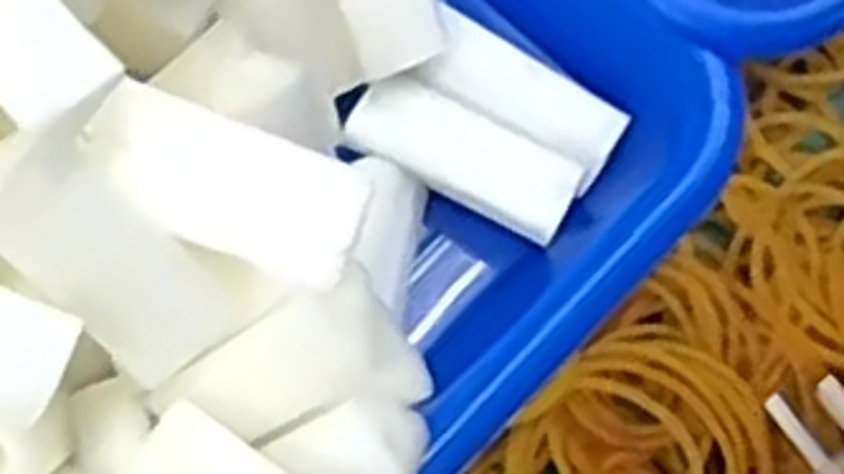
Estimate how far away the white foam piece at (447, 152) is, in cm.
28.9
